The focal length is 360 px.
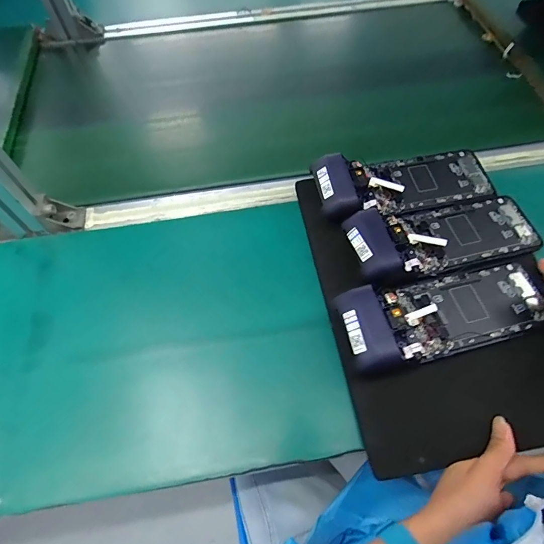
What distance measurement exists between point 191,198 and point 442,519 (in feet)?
1.412

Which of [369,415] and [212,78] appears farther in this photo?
[212,78]

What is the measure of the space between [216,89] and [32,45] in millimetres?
326

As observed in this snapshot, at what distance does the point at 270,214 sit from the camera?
0.475 meters

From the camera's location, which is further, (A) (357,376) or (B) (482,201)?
(B) (482,201)

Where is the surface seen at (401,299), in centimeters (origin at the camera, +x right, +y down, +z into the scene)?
(13.6, 2.9, 38.2)

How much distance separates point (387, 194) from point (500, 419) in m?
0.261

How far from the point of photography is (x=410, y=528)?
0.293 meters

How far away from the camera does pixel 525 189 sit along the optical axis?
449 millimetres

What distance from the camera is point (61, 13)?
633 mm

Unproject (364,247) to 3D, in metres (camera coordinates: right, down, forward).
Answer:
(0.095, -0.025, 0.375)

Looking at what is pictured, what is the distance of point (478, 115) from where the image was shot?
1.839 feet

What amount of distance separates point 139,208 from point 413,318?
1.182ft

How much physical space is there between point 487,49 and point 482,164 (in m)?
0.280

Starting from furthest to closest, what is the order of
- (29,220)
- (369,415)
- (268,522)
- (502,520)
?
(268,522) > (29,220) > (369,415) > (502,520)

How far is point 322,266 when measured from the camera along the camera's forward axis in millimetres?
415

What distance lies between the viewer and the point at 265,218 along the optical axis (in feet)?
1.563

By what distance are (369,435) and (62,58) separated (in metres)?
0.799

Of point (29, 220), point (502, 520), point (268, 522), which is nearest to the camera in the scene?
point (502, 520)

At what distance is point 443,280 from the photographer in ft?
1.285

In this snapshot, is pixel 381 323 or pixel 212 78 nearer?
pixel 381 323

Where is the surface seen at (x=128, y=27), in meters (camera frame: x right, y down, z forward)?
(-0.269, -0.459, 0.681)

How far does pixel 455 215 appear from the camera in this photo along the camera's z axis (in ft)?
1.411
